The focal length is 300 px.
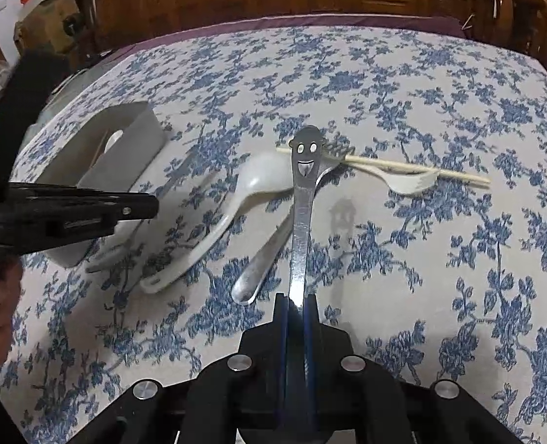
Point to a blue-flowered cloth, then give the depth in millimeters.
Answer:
(443, 105), 296 millimeters

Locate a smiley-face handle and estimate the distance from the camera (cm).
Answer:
(304,203), 14.4 cm

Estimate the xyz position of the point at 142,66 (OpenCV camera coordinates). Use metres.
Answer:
(-0.329, -0.383, 0.627)

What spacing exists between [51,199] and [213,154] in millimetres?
202

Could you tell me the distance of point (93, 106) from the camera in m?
0.542

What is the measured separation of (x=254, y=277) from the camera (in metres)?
0.210

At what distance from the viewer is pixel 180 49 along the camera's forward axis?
0.638 metres

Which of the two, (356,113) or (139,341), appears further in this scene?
(356,113)

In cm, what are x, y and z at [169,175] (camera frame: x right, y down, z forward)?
(-11.1, -5.0, 30.7)

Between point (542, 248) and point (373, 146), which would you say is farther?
point (373, 146)

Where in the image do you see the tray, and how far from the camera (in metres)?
(134,154), 0.307 metres

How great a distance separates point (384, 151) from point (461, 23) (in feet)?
3.302

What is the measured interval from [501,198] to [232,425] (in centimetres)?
26.0

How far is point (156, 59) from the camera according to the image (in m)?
0.638

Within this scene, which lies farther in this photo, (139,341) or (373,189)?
(373,189)

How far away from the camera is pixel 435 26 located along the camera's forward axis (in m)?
0.766

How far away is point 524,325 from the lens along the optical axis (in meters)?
0.140

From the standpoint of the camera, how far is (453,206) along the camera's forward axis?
8.29 inches

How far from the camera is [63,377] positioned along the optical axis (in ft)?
0.605

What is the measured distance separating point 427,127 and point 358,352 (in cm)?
23.7
